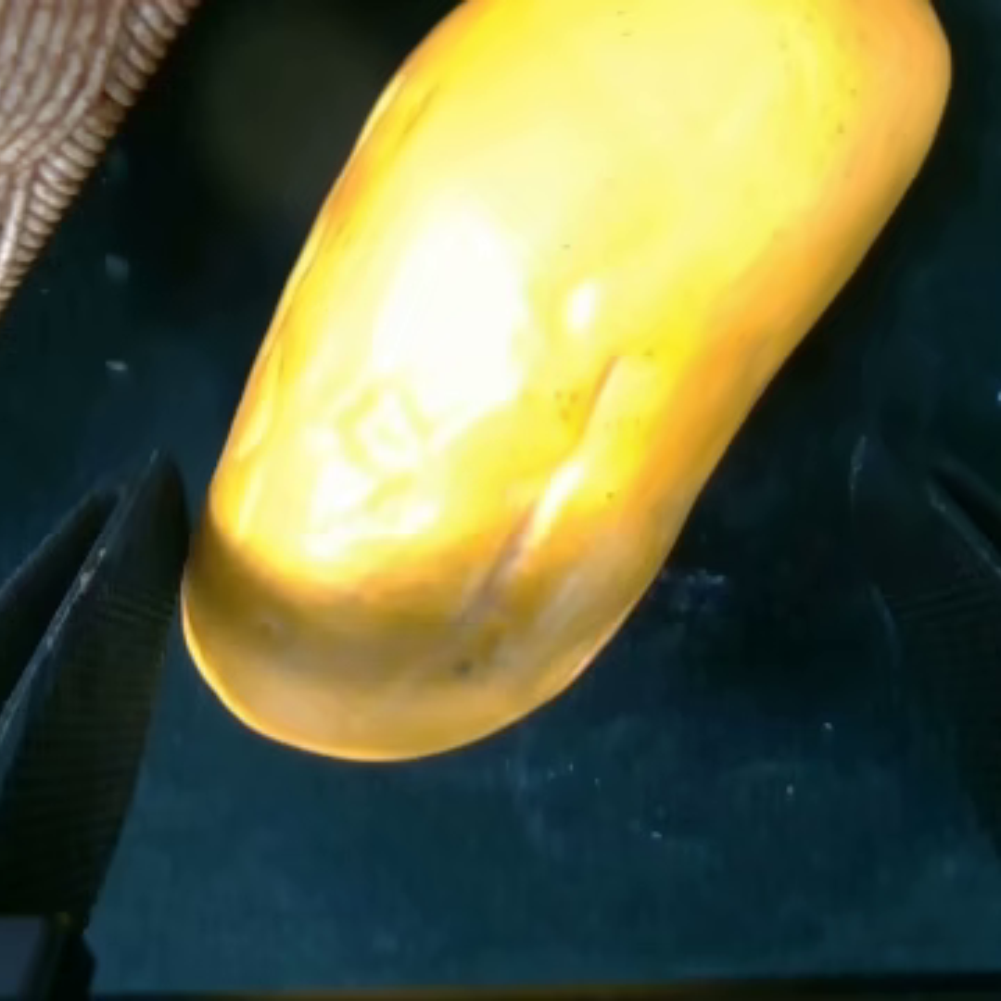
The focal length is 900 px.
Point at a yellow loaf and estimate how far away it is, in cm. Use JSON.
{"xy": [632, 168], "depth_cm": 8.4}
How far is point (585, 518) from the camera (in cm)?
9.6
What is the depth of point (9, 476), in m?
0.165
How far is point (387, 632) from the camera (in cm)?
10.0
